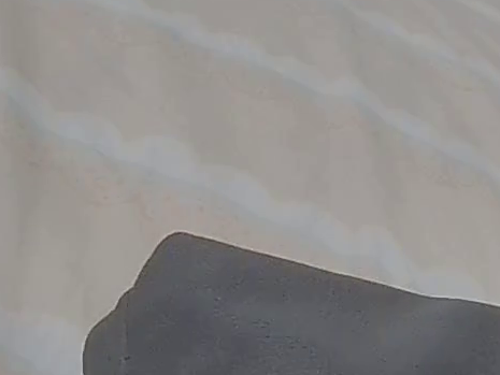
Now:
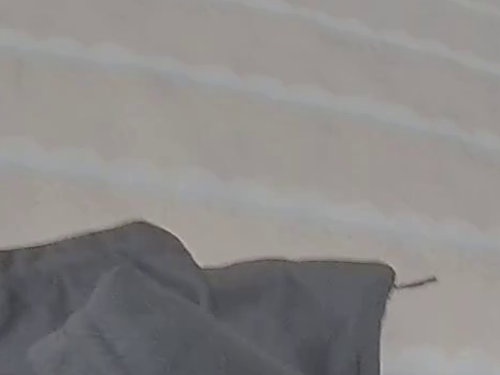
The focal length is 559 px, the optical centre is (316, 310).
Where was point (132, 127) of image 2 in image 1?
out of view
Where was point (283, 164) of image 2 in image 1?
out of view
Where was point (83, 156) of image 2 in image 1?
out of view
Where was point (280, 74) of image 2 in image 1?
out of view
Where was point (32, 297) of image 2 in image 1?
out of view
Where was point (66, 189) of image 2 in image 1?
out of view
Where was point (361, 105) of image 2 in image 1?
out of view
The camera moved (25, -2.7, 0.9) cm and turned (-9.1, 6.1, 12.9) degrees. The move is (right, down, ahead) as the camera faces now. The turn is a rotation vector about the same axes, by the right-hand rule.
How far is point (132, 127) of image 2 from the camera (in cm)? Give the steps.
In image 1: out of view, so can't triangulate
Depth ≈ 26.5 cm
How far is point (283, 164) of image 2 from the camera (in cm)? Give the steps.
In image 1: out of view, so can't triangulate
Depth ≈ 28.1 cm
